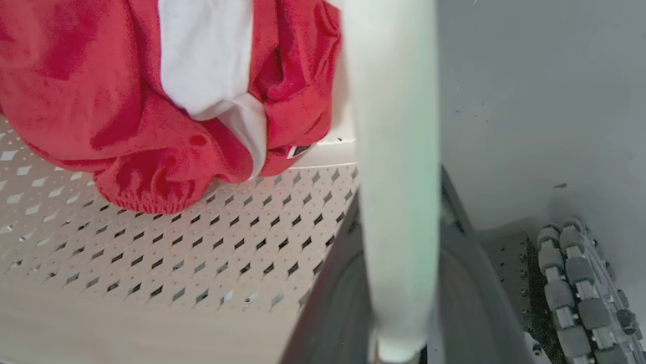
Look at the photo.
The spot at [501, 106] has a depth from the camera of 401 mm.
The spot at [144, 228] sits 225 mm from the camera.
Of the spot at [521, 60] and the spot at [234, 59], the more remote from the camera is the spot at [521, 60].
The z-distance from the camera to the spot at [596, 113] is 368 mm.
The spot at [559, 217] lies at roughly 436 mm from the camera.
The spot at [626, 234] is at a depth of 418 mm.
